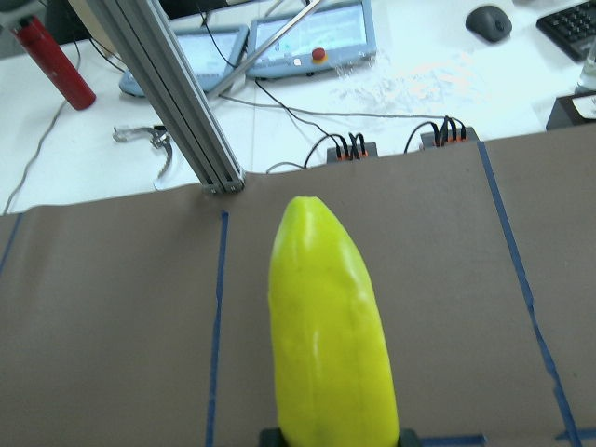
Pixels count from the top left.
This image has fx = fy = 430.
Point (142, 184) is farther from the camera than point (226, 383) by 0.359 metres.
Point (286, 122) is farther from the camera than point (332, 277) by 0.759 metres.
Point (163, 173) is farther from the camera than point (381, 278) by 0.330 metres.
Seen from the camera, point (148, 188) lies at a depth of 0.888 metres.
